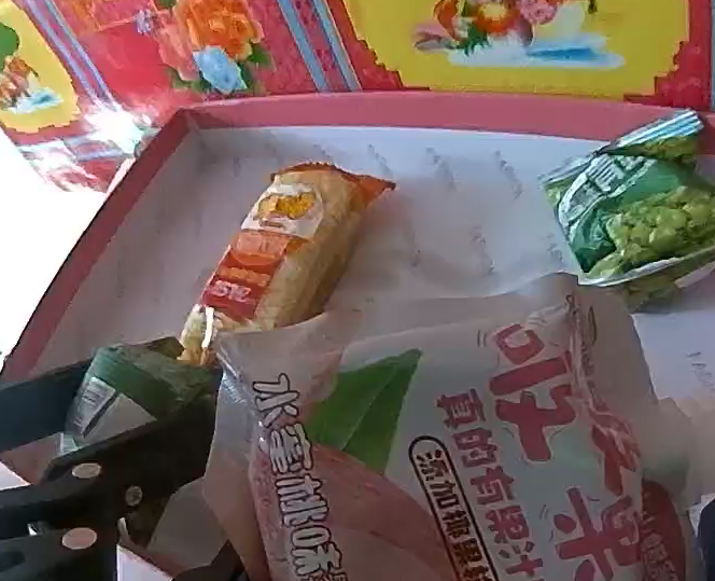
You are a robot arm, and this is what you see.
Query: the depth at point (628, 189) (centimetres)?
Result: About 17.4 cm.
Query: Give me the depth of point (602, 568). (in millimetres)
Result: About 79 mm.
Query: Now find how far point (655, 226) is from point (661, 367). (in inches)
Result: About 1.5 in.
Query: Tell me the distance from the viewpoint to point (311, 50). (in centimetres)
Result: About 23.7 cm.
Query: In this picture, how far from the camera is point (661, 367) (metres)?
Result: About 0.167 m.
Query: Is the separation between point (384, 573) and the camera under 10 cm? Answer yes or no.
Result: Yes.
